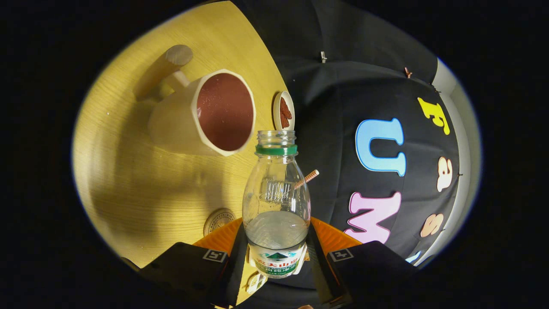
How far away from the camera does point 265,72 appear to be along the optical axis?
16.48 inches

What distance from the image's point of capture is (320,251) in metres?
0.075

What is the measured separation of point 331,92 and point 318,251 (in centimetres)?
86.4

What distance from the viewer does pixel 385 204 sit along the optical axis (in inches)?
18.49

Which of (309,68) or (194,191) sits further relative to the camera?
(309,68)

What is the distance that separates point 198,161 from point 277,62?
37.83 inches

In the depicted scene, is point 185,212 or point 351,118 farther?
point 351,118

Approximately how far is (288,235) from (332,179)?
539 millimetres

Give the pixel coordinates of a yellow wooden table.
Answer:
(142, 189)

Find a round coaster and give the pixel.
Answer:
[218,221]

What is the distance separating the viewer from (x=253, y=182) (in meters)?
0.103

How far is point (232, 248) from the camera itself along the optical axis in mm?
79

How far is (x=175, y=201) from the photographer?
134 mm

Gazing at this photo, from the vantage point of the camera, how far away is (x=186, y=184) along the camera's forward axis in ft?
0.509

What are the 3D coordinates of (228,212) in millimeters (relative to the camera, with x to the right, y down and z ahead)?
(-92, 111, 234)

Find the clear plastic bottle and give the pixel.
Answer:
(276,201)

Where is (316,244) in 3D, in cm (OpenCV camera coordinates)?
(2.9, 7.2, 8.4)

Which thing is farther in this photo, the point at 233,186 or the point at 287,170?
the point at 233,186

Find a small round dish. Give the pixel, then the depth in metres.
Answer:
(284, 111), 0.510 metres

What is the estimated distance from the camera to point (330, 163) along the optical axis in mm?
602

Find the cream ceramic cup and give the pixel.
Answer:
(206, 113)

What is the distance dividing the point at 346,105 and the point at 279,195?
0.753 meters
